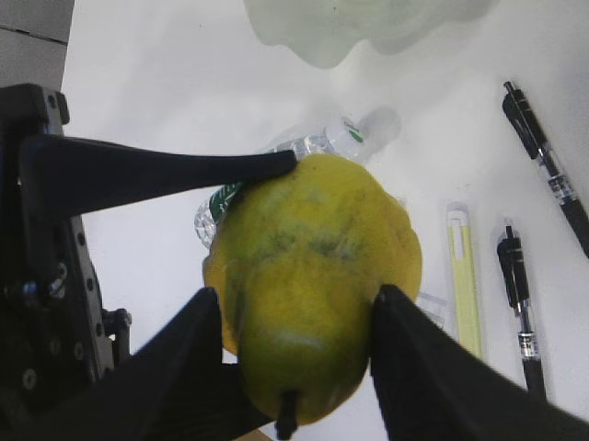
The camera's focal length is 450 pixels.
Question: With two side-by-side cameras at this spot, which would have the bigger pixel offset between views: the black pen @ (520, 115) or the yellow fruit @ (309, 243)?
A. the black pen
B. the yellow fruit
Answer: B

Question: If the robot exchanged the positions of the yellow fruit @ (309, 243) and the black pen @ (520, 115), would the black pen @ (520, 115) appear on the right or left of the yellow fruit @ (309, 243)?
A. left
B. right
Answer: A

Question: Which vertical edge of the frame is not the closest one to the black pen @ (520, 115), right or left?
A. right
B. left
Answer: B

